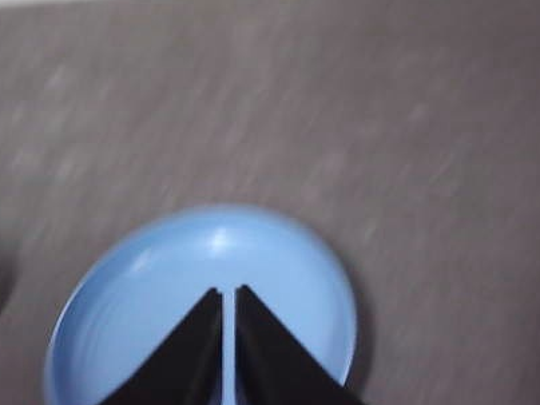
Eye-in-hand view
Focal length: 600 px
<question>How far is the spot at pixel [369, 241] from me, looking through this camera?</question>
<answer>Close to 44.6 cm.</answer>
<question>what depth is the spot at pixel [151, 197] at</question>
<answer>The camera is 51.9 cm from the spot at pixel [151, 197].</answer>
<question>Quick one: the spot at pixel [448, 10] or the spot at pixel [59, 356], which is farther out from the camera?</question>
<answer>It's the spot at pixel [448, 10].</answer>
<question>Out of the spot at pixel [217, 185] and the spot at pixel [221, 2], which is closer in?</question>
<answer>Looks like the spot at pixel [217, 185].</answer>
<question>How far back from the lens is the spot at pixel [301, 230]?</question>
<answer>That's 46.4 cm.</answer>
